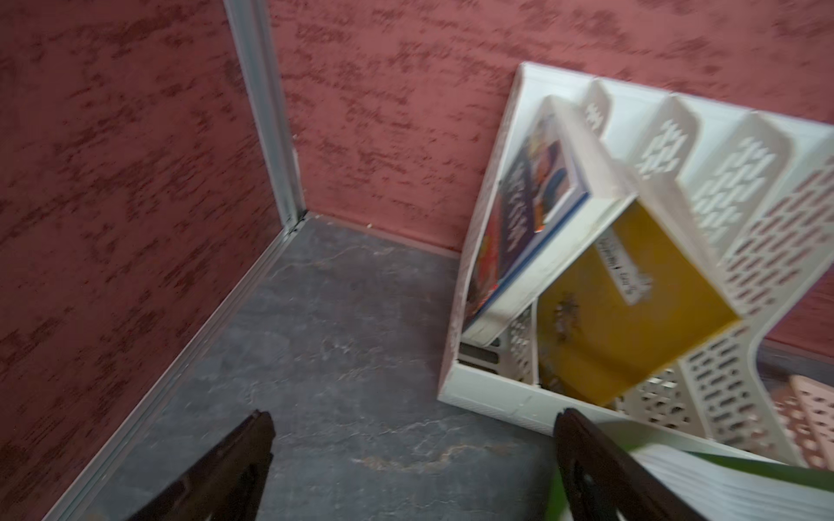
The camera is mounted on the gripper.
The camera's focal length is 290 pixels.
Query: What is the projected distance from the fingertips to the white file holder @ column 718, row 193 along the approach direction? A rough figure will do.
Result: 254 mm along the approach axis.
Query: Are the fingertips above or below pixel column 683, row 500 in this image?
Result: The fingertips appear above pixel column 683, row 500 in the image.
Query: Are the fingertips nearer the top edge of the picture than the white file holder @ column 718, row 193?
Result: No.
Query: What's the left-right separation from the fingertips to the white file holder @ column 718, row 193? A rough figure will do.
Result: Just about 335 mm right.
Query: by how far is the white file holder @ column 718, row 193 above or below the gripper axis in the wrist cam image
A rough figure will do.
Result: 3 mm up in the tool frame.
